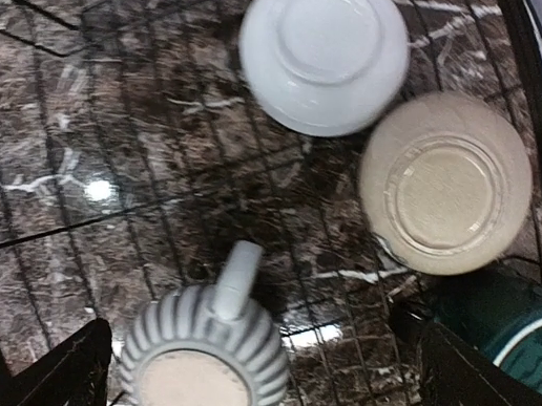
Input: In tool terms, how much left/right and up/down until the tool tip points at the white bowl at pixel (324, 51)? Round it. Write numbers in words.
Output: three centimetres to the right; six centimetres up
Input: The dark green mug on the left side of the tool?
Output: no
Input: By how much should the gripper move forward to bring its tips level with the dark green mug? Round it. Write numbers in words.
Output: four centimetres
